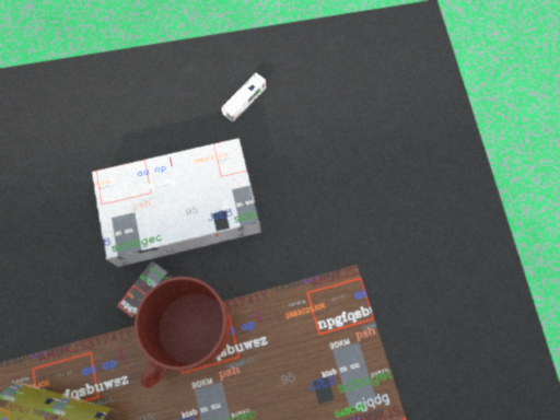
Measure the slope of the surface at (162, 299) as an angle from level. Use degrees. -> 88 degrees
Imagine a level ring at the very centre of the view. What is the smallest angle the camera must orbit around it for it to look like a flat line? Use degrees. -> 73 degrees
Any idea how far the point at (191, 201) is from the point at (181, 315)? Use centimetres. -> 13 cm
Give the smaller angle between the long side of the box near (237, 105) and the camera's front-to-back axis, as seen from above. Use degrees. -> 40 degrees
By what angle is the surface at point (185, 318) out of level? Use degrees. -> 0 degrees
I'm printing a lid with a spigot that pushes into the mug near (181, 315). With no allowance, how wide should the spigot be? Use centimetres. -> 8 cm
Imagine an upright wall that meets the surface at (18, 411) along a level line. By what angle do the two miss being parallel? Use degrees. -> 61 degrees
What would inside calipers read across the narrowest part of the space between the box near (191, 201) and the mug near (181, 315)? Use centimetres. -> 5 cm
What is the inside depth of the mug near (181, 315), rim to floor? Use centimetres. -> 8 cm
